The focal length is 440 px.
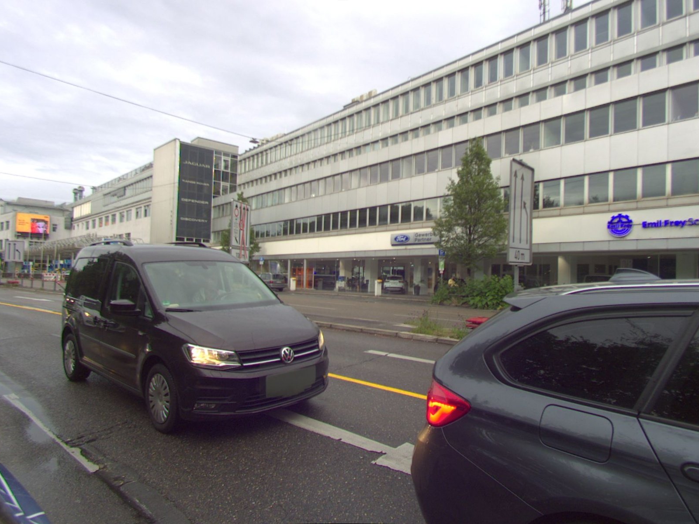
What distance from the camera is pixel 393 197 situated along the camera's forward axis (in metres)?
34.4

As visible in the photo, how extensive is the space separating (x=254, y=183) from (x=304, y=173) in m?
18.6

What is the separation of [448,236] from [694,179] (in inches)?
512

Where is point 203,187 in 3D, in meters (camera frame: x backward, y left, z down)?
(-61.13, 20.55, -10.25)

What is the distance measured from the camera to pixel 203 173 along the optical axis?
61.1m

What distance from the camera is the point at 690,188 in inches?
915

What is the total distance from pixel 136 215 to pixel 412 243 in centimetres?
5466

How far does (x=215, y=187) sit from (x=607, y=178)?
52.5 metres

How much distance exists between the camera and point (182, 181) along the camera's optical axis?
59155 millimetres

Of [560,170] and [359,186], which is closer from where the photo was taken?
[560,170]

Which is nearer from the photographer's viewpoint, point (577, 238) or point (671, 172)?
point (671, 172)

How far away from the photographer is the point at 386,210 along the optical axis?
130ft

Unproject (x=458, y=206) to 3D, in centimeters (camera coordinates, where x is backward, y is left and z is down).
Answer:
(-2477, -618, -304)

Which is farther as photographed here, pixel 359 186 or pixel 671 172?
pixel 359 186

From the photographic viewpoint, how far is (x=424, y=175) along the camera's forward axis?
32.0 meters

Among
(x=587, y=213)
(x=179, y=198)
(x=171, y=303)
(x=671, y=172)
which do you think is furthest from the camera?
(x=179, y=198)

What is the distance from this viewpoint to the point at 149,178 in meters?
65.5

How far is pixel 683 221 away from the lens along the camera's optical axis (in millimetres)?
20170

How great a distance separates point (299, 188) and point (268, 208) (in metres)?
5.82

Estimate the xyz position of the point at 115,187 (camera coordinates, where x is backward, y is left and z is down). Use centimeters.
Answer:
(-7704, 4156, -1283)

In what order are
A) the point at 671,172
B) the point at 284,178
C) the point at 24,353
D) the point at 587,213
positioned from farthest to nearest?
the point at 284,178
the point at 587,213
the point at 671,172
the point at 24,353

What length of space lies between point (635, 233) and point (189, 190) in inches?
2093

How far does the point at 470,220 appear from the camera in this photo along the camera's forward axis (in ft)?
79.3
